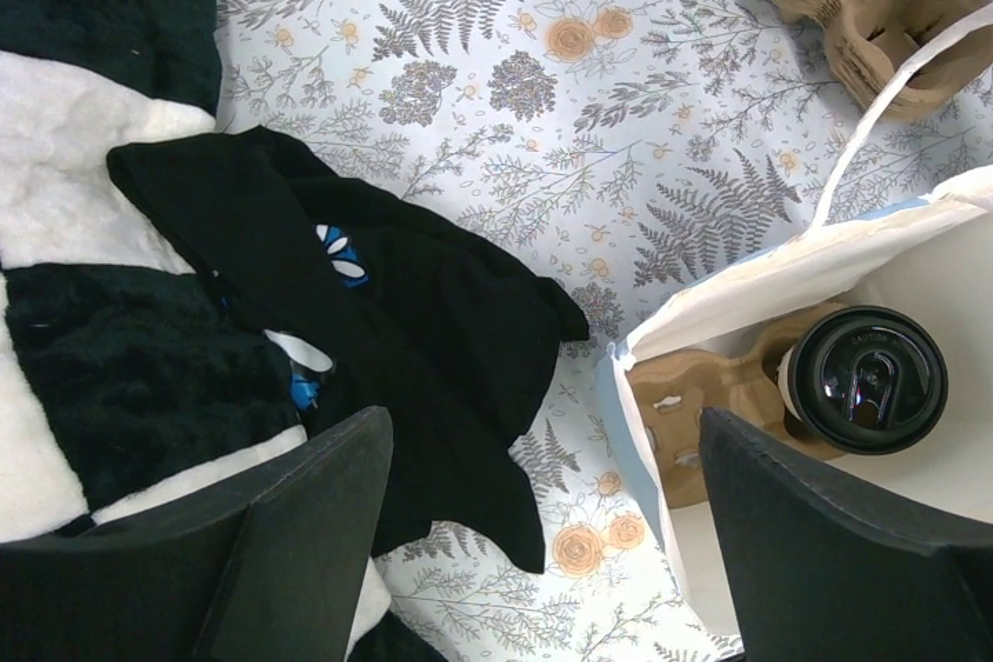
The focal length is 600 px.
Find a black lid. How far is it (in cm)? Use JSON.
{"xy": [865, 355], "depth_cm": 34.4}
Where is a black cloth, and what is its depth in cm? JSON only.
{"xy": [439, 330], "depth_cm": 45.5}
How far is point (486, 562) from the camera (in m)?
0.467
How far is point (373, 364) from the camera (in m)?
0.421
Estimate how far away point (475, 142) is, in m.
0.503
